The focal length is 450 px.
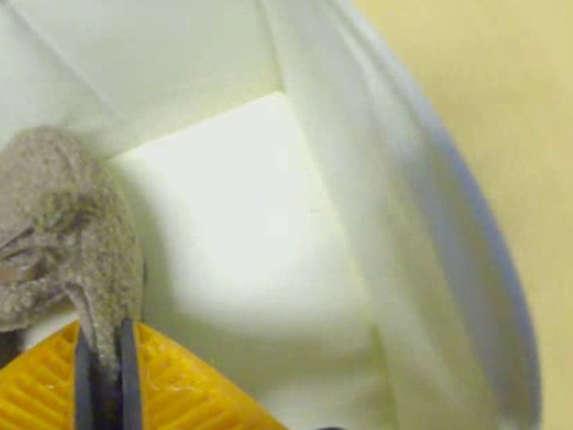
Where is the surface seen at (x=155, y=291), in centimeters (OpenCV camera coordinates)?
(-6.8, 4.9, 23.6)

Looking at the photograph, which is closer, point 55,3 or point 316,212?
point 55,3

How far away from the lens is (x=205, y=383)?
11.1 cm

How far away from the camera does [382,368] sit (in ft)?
0.70

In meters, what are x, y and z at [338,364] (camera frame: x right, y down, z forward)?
(0.032, 0.085, 0.217)

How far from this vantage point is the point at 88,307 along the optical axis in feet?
0.42

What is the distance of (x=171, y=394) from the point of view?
104 mm

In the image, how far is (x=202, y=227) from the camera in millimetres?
240

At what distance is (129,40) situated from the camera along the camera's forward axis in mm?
174

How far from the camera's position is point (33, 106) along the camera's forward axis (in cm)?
18.6

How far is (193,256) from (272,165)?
0.07m

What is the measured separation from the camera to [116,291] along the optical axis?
0.14 m

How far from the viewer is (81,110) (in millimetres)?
204

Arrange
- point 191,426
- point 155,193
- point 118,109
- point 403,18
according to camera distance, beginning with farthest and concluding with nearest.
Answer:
point 403,18, point 155,193, point 118,109, point 191,426

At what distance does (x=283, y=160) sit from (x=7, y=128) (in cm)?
14.7

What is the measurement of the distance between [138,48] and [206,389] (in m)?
0.16

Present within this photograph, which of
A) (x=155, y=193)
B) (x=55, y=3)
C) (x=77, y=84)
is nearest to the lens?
(x=55, y=3)

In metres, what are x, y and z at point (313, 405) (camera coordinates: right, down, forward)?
(0.023, 0.110, 0.214)

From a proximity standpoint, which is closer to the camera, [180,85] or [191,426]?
[191,426]

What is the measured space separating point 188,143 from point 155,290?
0.317 feet

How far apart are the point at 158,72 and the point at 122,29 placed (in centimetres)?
3.6

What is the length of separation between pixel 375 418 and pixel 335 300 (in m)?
0.08
